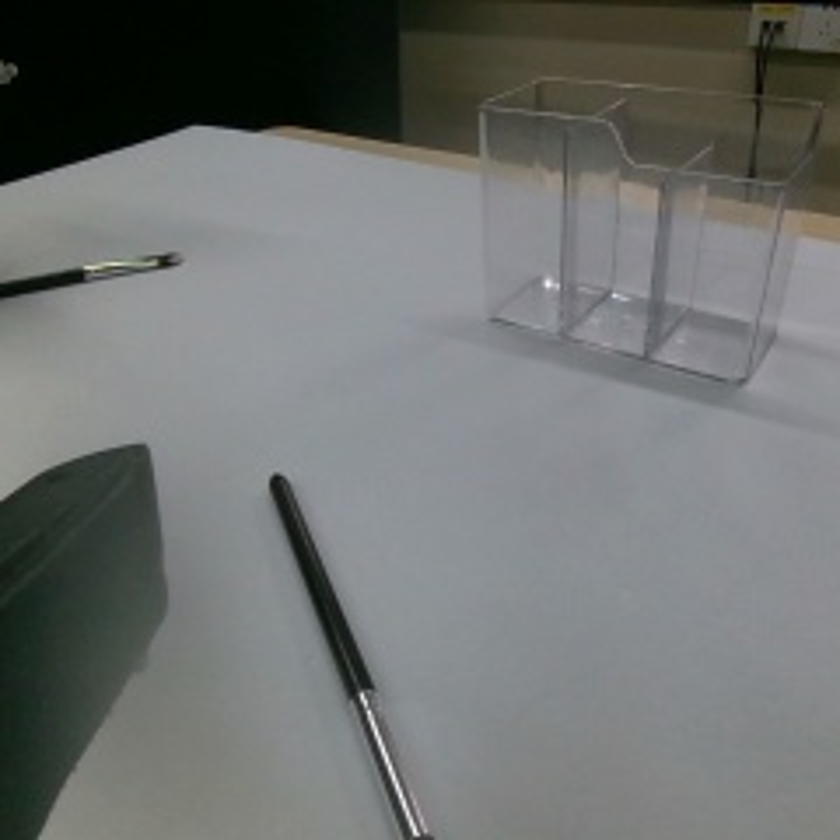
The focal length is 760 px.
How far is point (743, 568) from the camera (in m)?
0.233
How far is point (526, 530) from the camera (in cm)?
25.1
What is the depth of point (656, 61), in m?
1.459
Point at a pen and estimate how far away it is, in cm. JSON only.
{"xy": [309, 561], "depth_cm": 23.6}
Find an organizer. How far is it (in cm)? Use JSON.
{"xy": [645, 180], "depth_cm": 29.1}
